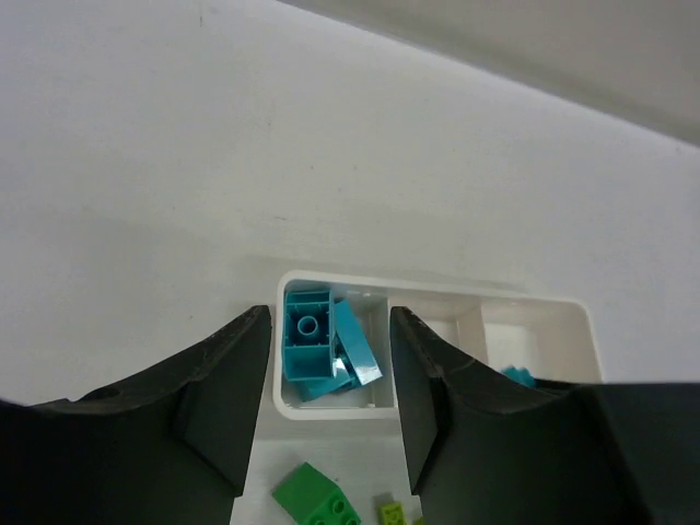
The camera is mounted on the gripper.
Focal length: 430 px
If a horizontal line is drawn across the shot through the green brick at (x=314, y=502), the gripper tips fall above it.
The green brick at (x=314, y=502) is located 6.6 inches from the end effector's fingertips.
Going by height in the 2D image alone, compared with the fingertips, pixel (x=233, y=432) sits lower.
